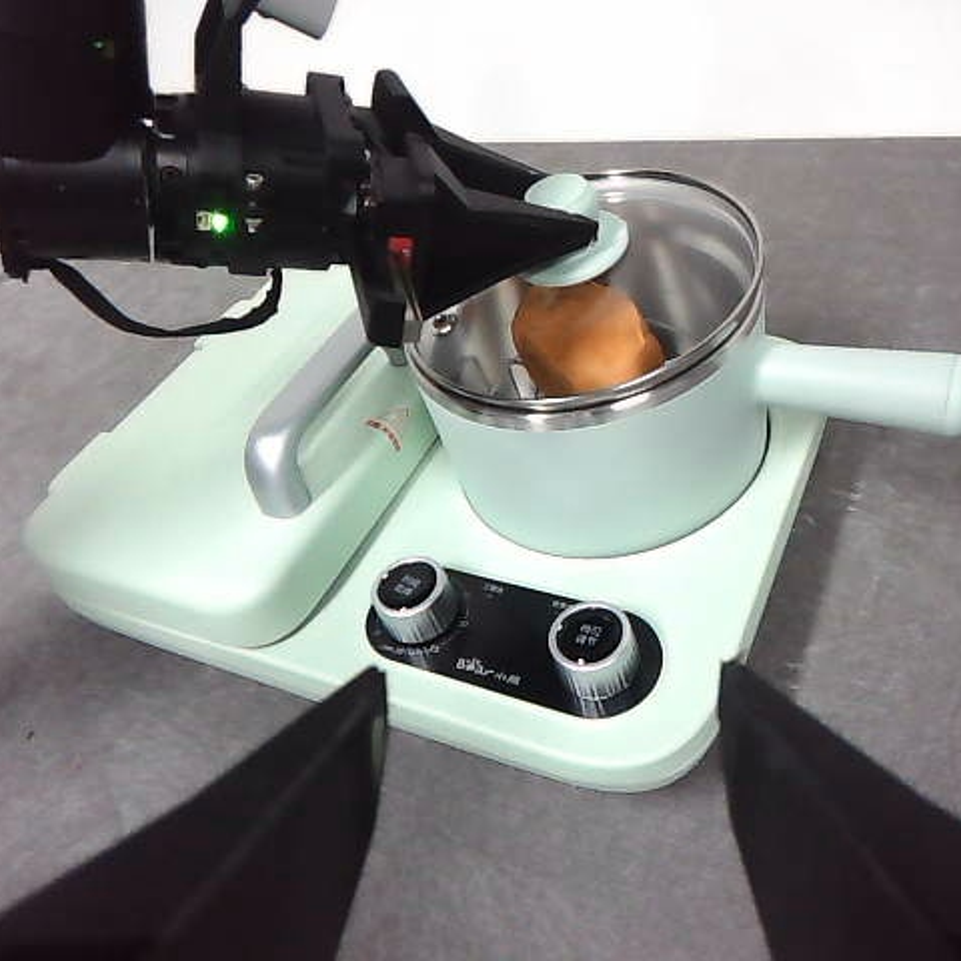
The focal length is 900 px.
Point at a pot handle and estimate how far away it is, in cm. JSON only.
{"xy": [893, 389], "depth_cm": 34.6}
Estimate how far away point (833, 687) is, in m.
0.390
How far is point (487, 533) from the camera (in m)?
0.422
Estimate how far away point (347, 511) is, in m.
0.419
